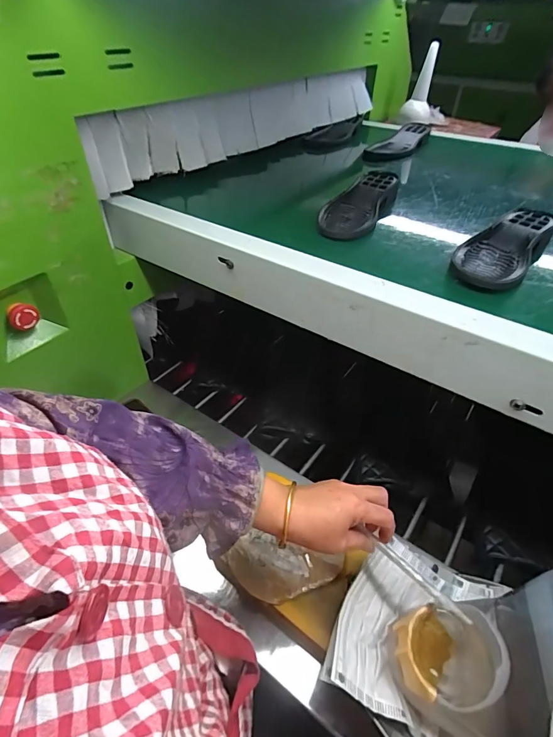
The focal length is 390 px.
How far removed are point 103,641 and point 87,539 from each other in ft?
0.164

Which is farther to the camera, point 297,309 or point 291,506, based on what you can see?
point 297,309

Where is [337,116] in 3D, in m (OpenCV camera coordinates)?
(0.163, -0.671, 1.029)

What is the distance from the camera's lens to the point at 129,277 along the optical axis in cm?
65.7

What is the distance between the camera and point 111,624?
0.657 feet

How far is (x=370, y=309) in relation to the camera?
419 mm

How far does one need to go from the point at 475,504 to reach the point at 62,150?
1060mm

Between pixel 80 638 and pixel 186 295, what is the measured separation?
0.693 m

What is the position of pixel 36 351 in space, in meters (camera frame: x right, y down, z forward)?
(-0.367, -0.026, 0.591)

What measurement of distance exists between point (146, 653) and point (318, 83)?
106.5 cm

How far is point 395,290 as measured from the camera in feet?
1.361

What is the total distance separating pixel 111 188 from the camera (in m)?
0.591

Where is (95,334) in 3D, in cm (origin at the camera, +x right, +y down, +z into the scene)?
(-30.8, -5.7, 65.9)

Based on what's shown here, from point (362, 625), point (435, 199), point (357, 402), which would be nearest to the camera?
point (362, 625)

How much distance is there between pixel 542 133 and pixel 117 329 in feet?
4.024

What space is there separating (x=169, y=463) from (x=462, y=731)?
0.378 m

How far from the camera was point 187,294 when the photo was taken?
31.75 inches

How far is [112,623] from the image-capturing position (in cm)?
20.1

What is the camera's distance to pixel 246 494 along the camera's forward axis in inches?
14.15

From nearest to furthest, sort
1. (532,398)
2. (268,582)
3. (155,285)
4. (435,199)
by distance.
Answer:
(532,398), (268,582), (435,199), (155,285)

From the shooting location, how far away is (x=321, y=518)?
1.208 feet

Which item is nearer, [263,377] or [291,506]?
[291,506]

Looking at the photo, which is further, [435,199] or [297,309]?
[435,199]
